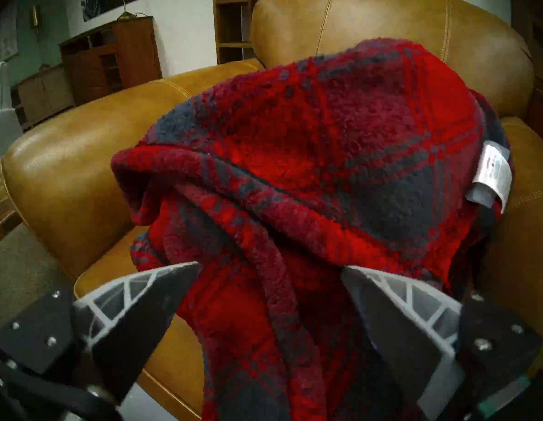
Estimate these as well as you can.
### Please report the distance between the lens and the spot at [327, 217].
11.1 cm or so.

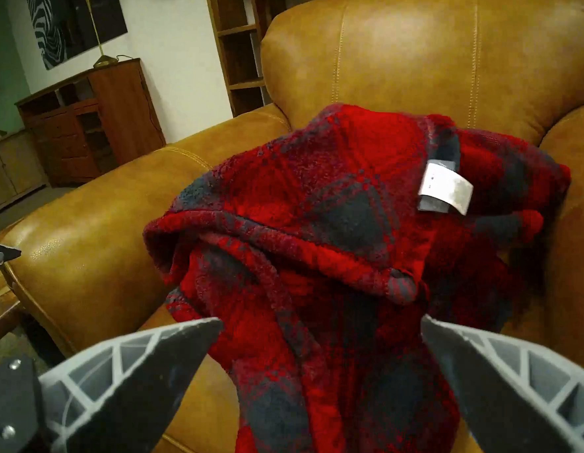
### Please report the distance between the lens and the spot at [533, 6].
48.9 cm or so.

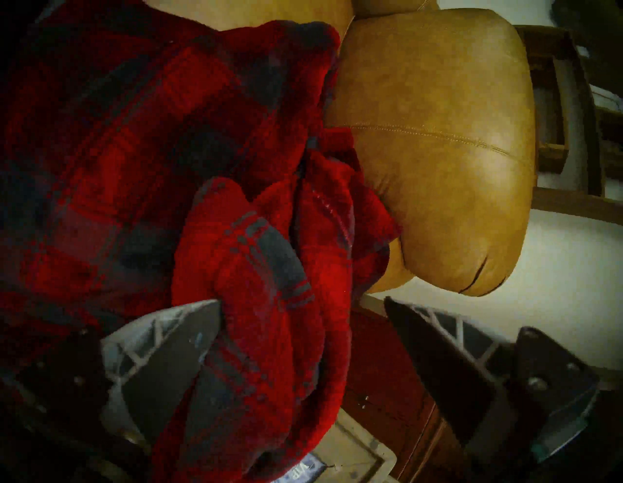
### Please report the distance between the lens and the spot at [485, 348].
6.3 cm or so.

